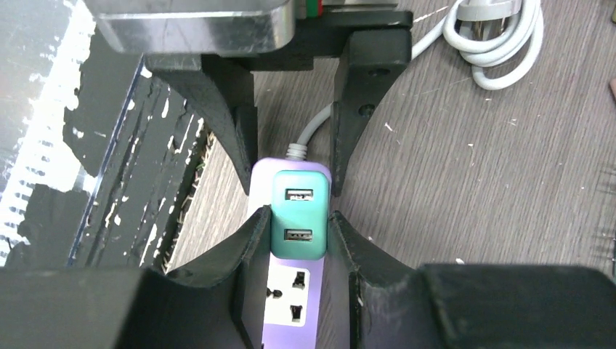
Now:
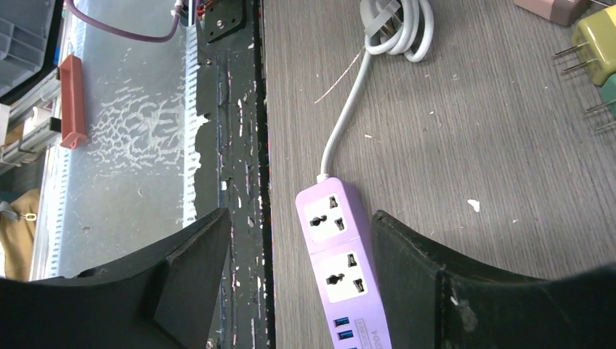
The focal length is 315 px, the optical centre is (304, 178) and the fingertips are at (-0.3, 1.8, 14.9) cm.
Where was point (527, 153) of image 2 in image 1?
[533, 241]
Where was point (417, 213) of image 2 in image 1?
[399, 246]
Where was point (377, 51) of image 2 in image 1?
[454, 42]
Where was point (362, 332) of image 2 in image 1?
out of view
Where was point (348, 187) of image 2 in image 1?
[330, 183]
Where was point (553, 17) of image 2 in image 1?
out of view
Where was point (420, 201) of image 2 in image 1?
[410, 234]
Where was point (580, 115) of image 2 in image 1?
[591, 231]
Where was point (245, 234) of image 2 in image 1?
[157, 159]
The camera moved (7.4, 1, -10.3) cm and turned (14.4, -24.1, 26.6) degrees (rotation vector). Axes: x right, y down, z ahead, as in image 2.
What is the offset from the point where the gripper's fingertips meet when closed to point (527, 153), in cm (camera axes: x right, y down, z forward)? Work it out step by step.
In image 1: (533, 241)
Lens distortion: small
Corrected for the turn = (533, 241) rotated by (-14.4, 24.1, -26.6) degrees = (911, 157)
Disparity in x = 911 - 527 = 384 px
Pixels from centre = 911 - 304 = 607 px
Depth = (focal length · move right - pixels from centre · move ahead) / disparity = (315 · 7.4 - 607 · (-10.3)) / 384 = (2331 - (-6252.1)) / 384 = 8583.1 / 384 = 22.4 cm
Right of the camera ≈ 16.1 cm
Down from the camera ≈ -1.8 cm
From the fingertips = (right, down, depth) - fingertips = (16.1, -1.8, 22.4) - (-0.3, 1.8, 14.9) = (16.4, -3.6, 7.5) cm
Between the fingers? no
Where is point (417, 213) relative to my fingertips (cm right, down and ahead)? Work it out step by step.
In image 1: (399, 246)
Lens distortion: small
Corrected for the turn = (399, 246) rotated by (-14.4, 24.1, -26.6) degrees = (645, 258)
Disparity in x = 645 - 417 = 228 px
Pixels from centre = 645 - 304 = 341 px
Depth = (focal length · move right - pixels from centre · move ahead) / disparity = (315 · 7.4 - 341 · (-10.3)) / 228 = (2331 - (-3512.3)) / 228 = 5843.3 / 228 = 25.6 cm
Right of the camera = (x - centre x) · depth / focal length = (417 - 304) · 25.6 / 315 = 9.2 cm
Down from the camera = (y - centre y) · depth / focal length = (213 - 178) · 25.6 / 315 = 2.8 cm
From the fingertips = (right, down, depth) - fingertips = (9.2, 2.8, 25.6) - (-0.3, 1.8, 14.9) = (9.5, 1.0, 10.7) cm
Between the fingers? no
